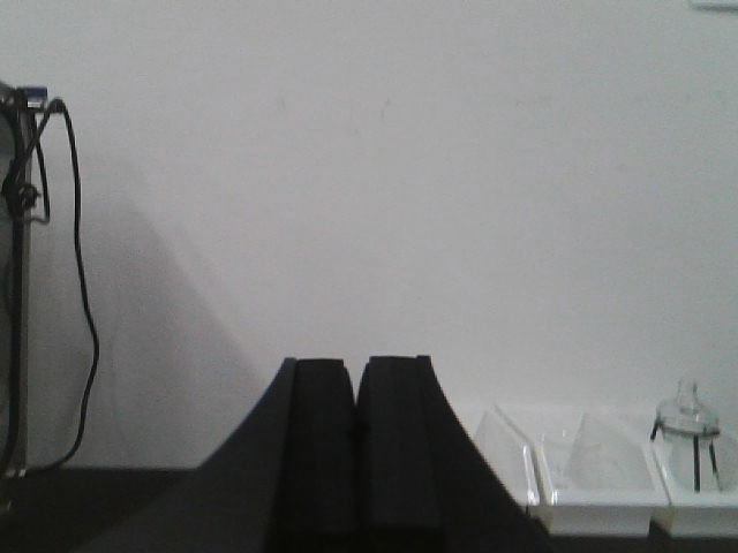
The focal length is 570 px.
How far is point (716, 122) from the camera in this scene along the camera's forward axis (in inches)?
37.07

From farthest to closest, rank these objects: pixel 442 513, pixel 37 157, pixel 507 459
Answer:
pixel 37 157, pixel 507 459, pixel 442 513

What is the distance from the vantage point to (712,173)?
94.2 centimetres

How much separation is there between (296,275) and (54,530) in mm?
465

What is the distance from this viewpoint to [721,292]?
37.16 inches

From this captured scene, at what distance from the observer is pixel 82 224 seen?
902 millimetres

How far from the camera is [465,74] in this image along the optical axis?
923 millimetres

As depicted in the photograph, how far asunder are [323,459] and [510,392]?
2.980ft

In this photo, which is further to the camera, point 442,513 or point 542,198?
point 542,198

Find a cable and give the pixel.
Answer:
(82, 287)

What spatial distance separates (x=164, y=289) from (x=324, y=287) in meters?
0.255

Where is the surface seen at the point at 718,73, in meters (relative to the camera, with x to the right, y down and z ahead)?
(0.600, -0.298, 0.941)

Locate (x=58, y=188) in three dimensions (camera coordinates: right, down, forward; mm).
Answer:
(-466, -102, 899)

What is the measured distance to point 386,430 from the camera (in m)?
0.089

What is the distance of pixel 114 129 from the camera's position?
0.903 meters

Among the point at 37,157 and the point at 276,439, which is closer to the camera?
the point at 276,439

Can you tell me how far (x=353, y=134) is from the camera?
918 mm

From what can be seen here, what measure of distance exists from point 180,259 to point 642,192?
2.489ft
